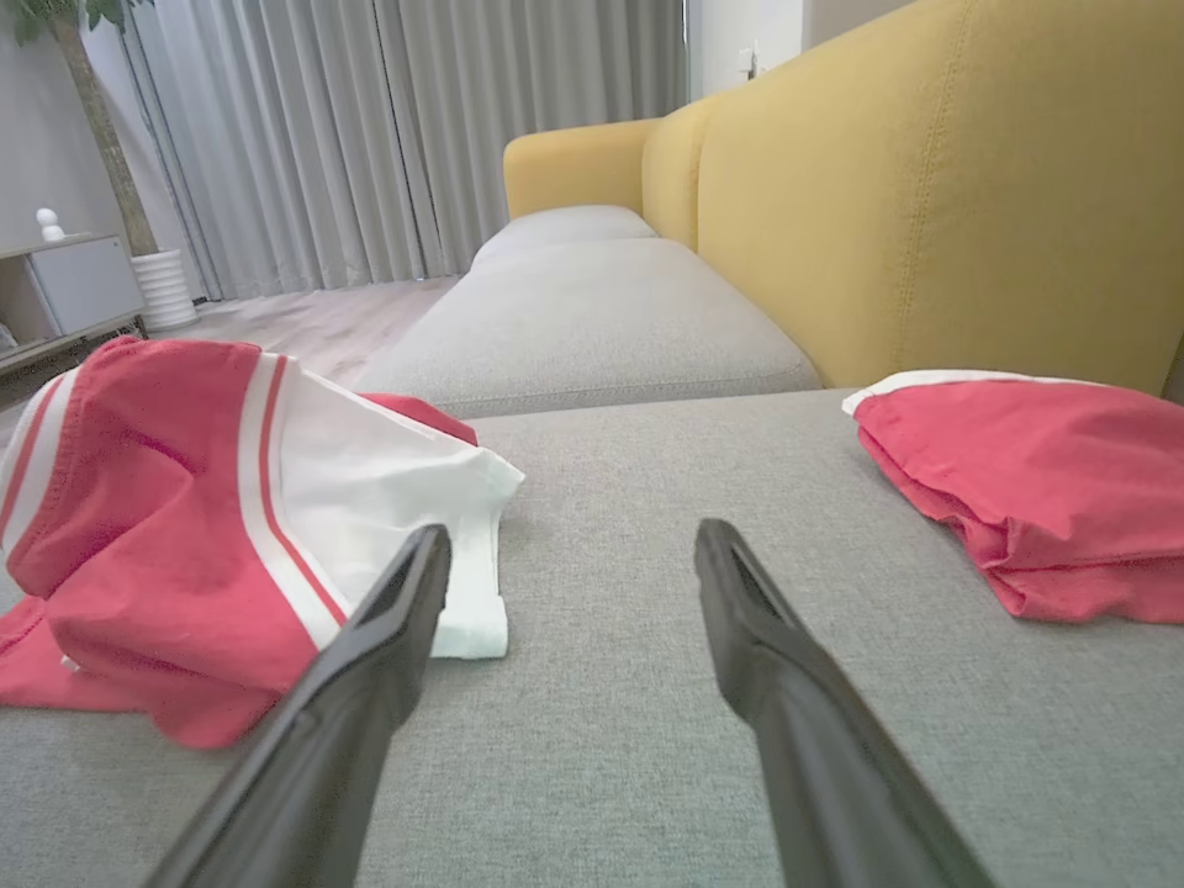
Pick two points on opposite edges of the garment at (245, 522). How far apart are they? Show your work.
Physical span ~ 15.5 cm
Endpoints: (202, 745), (279, 355)
Span in the image = sqrt((279 - 202)**2 + (745 - 355)**2) = 398 px
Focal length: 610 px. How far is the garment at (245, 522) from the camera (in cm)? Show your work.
Distance from the camera = focal length * physical span / span in the image = 610 * 15.5 / 398 = 23.8 cm
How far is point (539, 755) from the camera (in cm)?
20.6
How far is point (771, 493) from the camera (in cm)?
32.8
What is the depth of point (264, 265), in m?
3.628
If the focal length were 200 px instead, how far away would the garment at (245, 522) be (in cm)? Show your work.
Distance from the camera = focal length * physical span / span in the image = 200 * 15.5 / 398 = 7.8 cm
